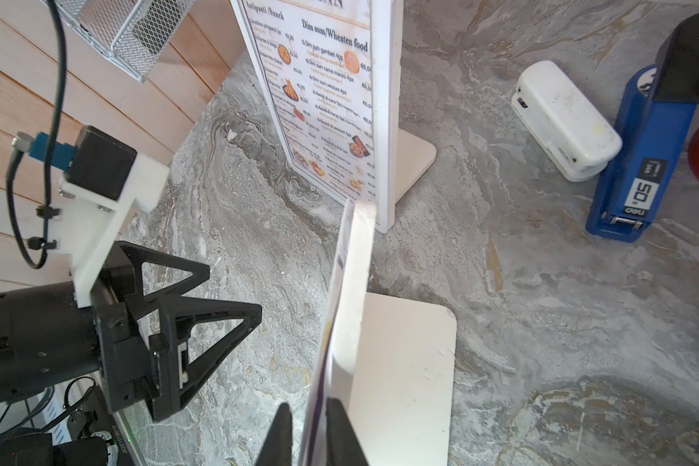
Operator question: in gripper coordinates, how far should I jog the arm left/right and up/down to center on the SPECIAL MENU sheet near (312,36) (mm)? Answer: 1mm left, then 124mm up.
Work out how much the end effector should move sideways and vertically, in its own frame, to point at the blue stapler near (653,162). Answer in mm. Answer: 245mm right, then 50mm up.
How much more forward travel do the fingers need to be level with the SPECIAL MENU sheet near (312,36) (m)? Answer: Approximately 0.175m.
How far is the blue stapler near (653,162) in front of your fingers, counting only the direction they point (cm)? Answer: Approximately 15.3cm.
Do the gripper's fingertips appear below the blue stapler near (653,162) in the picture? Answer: Yes.
